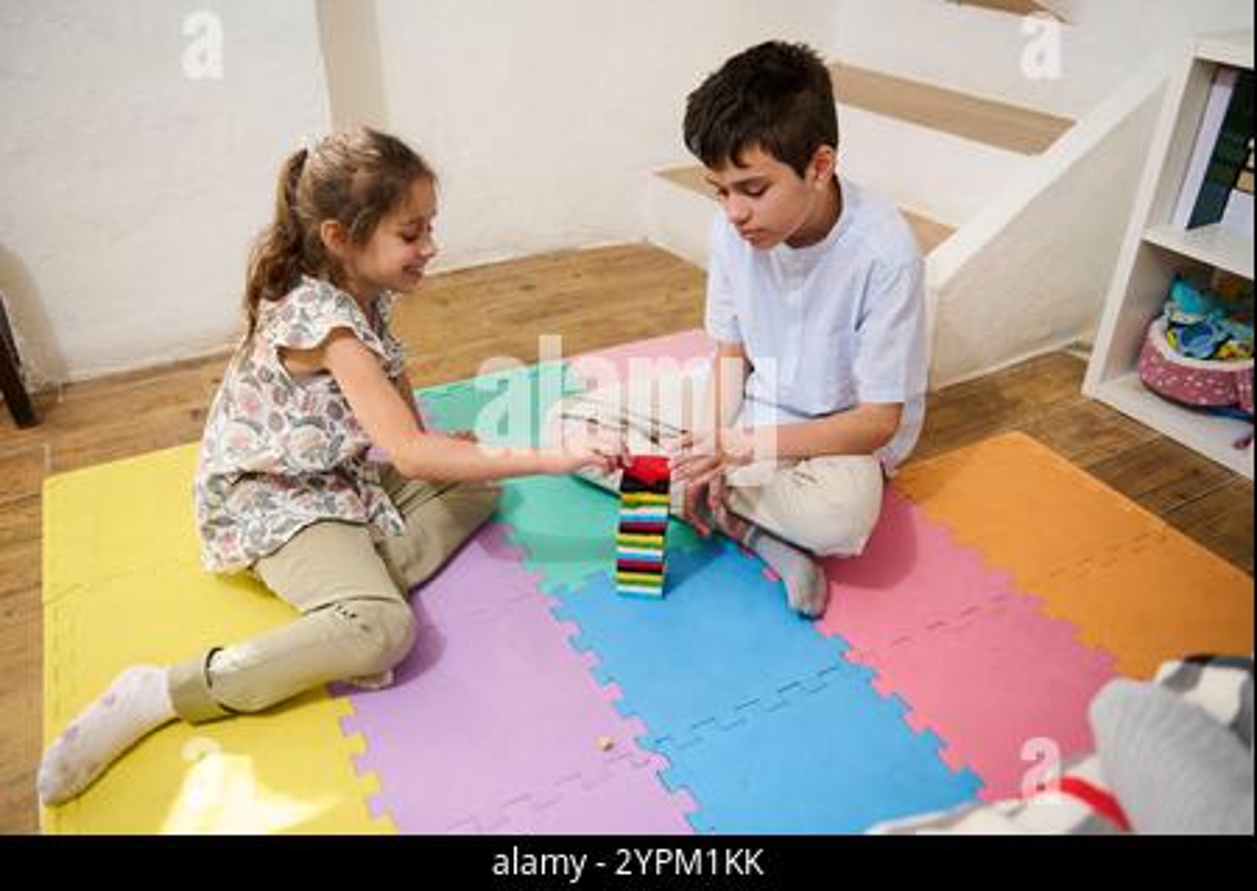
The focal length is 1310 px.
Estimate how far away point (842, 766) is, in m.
1.397
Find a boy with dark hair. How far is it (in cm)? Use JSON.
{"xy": [791, 328], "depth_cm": 164.7}
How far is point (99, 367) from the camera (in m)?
2.138
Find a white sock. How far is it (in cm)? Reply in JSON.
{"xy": [104, 733], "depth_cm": 136.3}
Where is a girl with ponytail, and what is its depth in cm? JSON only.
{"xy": [319, 459], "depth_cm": 153.1}
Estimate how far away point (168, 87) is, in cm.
198.5
